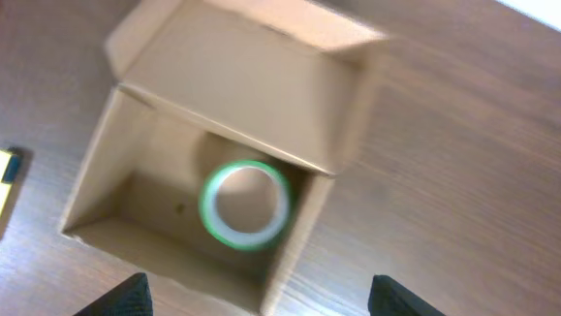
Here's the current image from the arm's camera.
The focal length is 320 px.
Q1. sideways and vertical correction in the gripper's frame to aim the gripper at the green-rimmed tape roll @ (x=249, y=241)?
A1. You'd move 1.6 centimeters to the left and 13.6 centimeters down.

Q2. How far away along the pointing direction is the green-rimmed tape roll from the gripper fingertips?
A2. Close to 20.5 centimeters.

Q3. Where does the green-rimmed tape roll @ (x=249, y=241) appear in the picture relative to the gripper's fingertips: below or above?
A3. The green-rimmed tape roll @ (x=249, y=241) appears above the gripper's fingertips in the picture.

